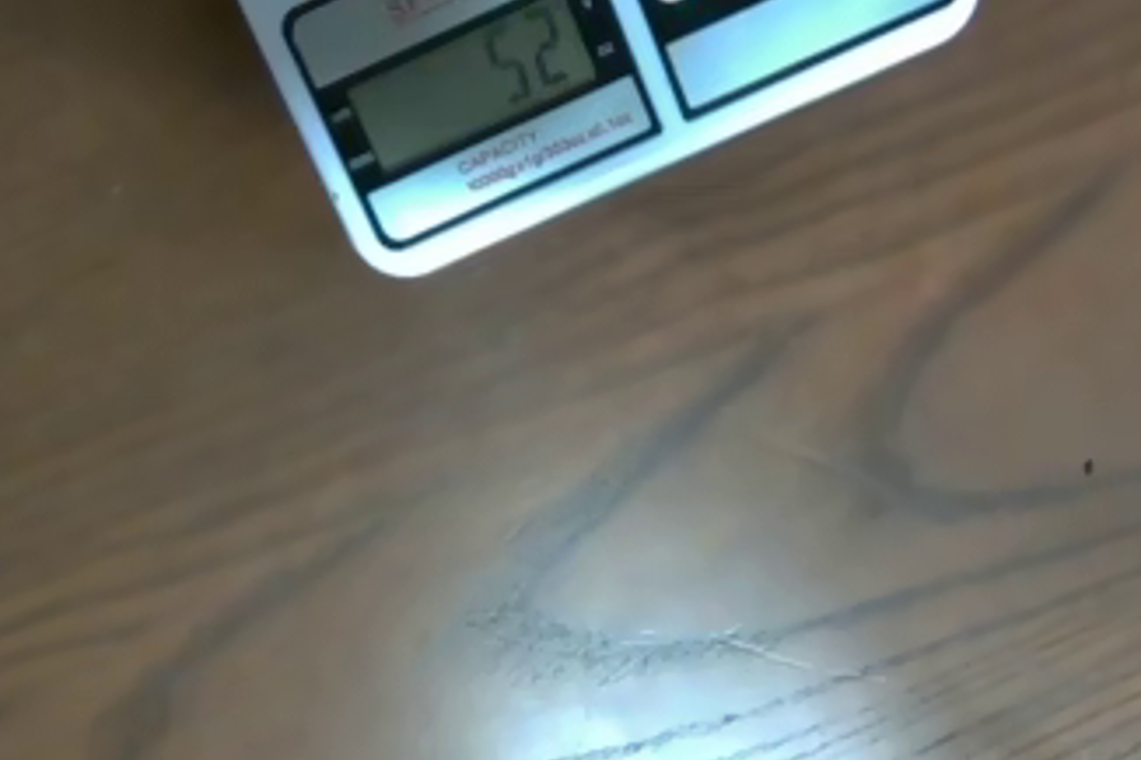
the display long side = 0.051m
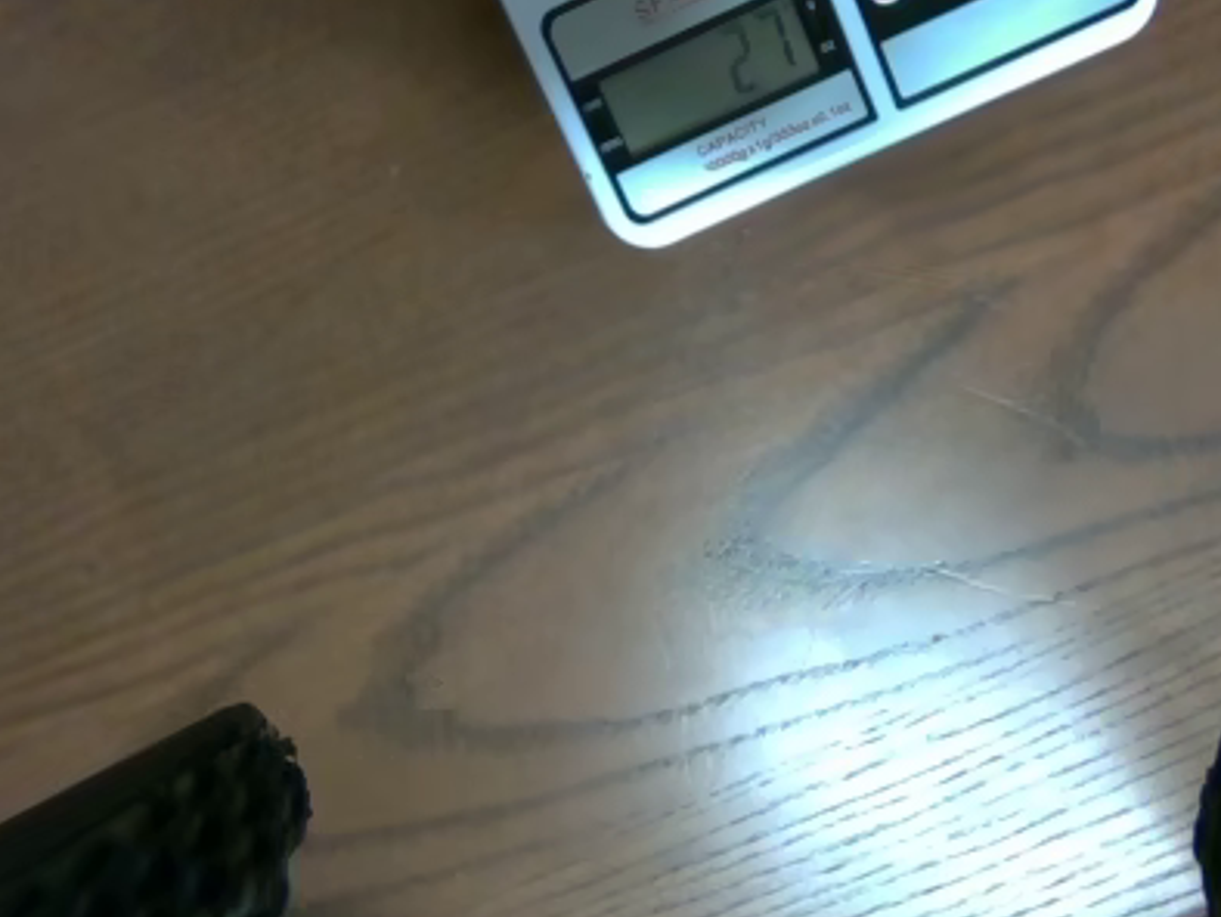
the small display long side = 0.051m
